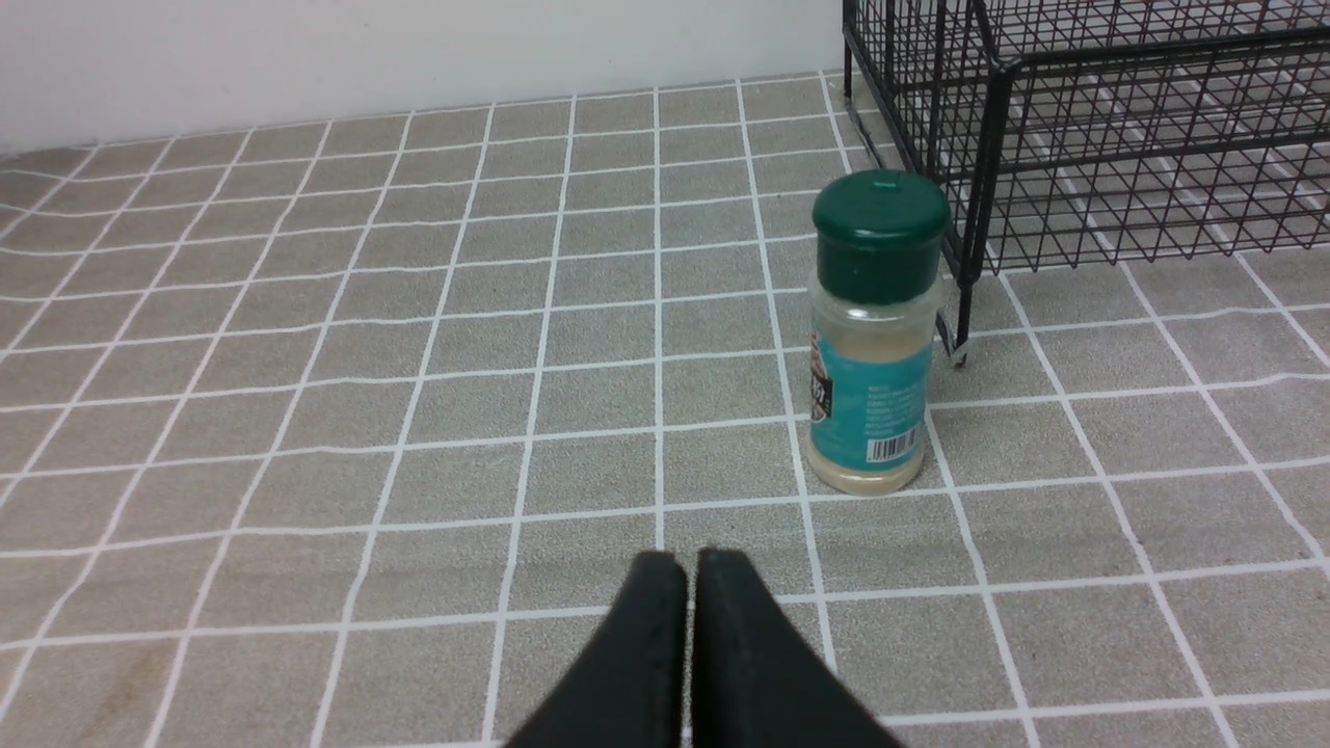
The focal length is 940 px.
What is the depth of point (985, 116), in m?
0.288
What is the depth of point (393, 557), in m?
0.307
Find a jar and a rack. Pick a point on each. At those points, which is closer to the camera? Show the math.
Jar: at (875, 332), depth ≈ 26.9 cm
Rack: at (1090, 125), depth ≈ 46.7 cm
Comparison: 26.9 < 46.7
Closer to the camera: jar
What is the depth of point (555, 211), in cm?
46.7
